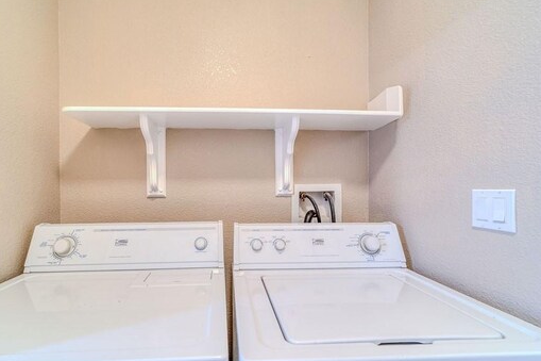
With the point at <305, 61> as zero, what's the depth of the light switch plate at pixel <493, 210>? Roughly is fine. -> around -0.55 m
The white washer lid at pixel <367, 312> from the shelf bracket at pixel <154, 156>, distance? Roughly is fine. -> around 0.84 m
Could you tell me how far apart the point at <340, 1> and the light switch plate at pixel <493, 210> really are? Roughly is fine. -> around 0.99 m
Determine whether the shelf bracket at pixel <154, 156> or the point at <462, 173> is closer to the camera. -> the point at <462, 173>
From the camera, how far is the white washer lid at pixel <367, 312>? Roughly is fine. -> around 0.76 m
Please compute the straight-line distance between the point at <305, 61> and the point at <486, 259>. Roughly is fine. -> around 0.92 m
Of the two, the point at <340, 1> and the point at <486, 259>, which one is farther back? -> the point at <340, 1>
